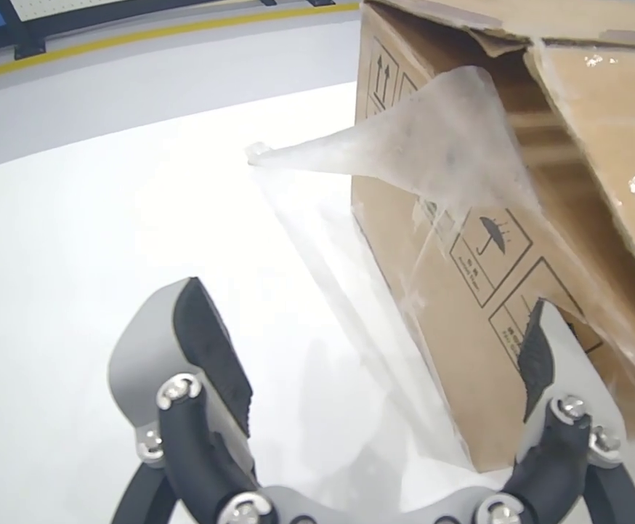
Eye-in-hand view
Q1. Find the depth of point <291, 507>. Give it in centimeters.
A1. approximately 6.2 cm

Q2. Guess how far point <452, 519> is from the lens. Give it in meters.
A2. approximately 0.054 m

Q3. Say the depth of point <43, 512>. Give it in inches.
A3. approximately 7.9 in

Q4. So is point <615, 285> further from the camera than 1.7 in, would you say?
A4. yep

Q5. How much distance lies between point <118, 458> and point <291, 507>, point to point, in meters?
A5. approximately 0.204 m

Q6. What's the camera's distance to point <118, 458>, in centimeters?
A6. approximately 21.5 cm

